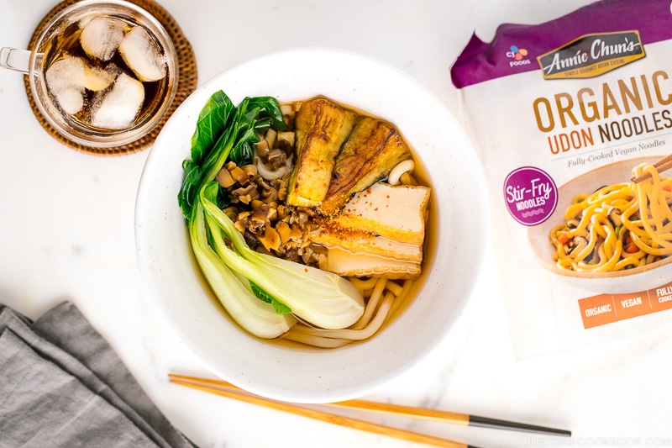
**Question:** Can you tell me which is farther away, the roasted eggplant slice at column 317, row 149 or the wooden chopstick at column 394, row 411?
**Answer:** The wooden chopstick is farther.

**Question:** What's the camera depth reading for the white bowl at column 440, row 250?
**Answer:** That's 42.3 cm.

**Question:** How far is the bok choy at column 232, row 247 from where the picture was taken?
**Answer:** Looks like 41.5 cm.

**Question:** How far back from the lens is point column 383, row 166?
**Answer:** It's about 42.9 cm away.

